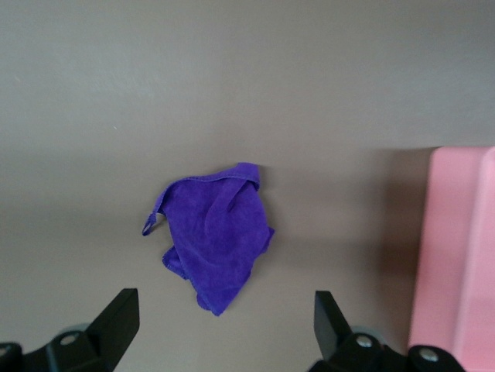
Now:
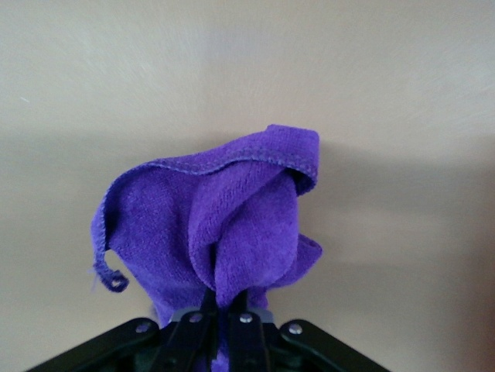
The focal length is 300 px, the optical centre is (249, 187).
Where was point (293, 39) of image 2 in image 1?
[263, 102]
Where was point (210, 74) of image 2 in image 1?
[219, 120]
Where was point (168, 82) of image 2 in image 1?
[196, 123]
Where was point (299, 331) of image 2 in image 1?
on the gripper
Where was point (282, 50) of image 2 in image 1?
[257, 108]
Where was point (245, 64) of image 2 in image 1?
[238, 115]
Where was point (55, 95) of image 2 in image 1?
[132, 130]
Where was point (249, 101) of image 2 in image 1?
[240, 134]
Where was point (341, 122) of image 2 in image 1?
[289, 145]
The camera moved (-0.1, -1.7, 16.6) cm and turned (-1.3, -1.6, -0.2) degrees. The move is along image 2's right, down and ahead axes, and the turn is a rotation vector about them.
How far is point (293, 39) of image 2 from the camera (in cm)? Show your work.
Same point in image 1: (263, 102)
Lens distortion: small
With the camera's turn undone = (263, 102) rotated by (1.3, 1.6, 0.2) degrees = (272, 95)
Disparity in y = 95 - 39 = 56 px
Pixels from centre = 95 - 187 = -92 px
Depth = (focal length * move down - pixels from centre * move ahead) / disparity = (300 * (-1.7) - (-92) * 16.6) / 56 = (-510 - (-1527.2)) / 56 = 1017.2 / 56 = 18.2 cm
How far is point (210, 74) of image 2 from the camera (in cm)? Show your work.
Same point in image 1: (219, 120)
Lens distortion: small
With the camera's turn undone = (219, 120) rotated by (1.3, 1.6, 0.2) degrees = (228, 113)
Disparity in y = 113 - 74 = 39 px
Pixels from centre = 113 - 187 = -74 px
Depth = (focal length * move down - pixels from centre * move ahead) / disparity = (300 * (-1.7) - (-74) * 16.6) / 39 = (-510 - (-1228.4)) / 39 = 718.4 / 39 = 18.4 cm
